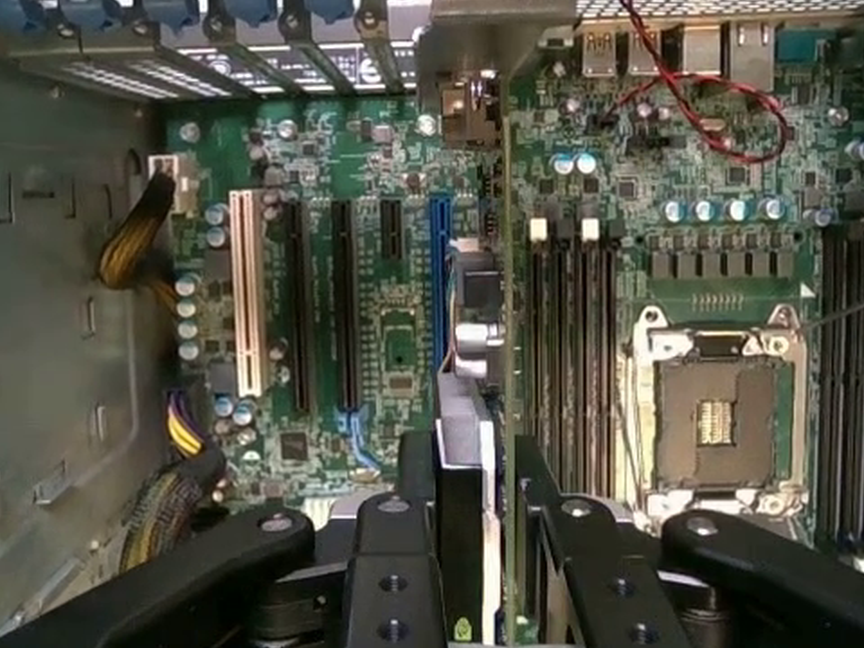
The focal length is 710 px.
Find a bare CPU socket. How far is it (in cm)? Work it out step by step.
Location: (720, 413)
Edge pixels: (714, 489), (717, 363)
Apparent span = sqrt((717 - 714)^2 + (489 - 363)^2) = 126 px
Actual span: about 5.5 cm
Depth = focal length * actual span / apparent span = 710 * 5.5 / 126 = 31.0 cm
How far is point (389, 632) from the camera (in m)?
0.08
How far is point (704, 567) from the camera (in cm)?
9.6
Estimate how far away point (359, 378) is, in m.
0.30
